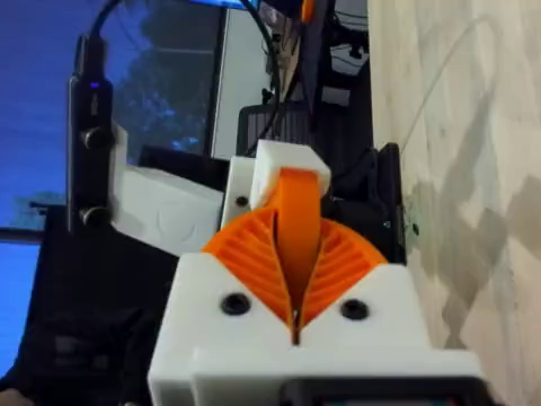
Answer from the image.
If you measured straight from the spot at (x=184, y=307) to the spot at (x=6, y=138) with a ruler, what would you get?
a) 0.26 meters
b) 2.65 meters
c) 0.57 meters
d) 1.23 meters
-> b
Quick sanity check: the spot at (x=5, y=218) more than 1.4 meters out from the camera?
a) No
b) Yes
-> b
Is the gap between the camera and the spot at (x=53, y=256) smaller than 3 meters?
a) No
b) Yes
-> b
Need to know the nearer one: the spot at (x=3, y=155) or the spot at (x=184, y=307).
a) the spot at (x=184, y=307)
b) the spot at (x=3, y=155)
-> a
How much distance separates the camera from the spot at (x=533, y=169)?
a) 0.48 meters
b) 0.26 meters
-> b
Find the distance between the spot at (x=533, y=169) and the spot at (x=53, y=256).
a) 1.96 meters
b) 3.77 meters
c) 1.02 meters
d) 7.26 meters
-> a
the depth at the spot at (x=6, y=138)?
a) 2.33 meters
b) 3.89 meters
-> a
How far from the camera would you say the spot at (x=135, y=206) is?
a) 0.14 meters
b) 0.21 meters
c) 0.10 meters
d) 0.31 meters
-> d
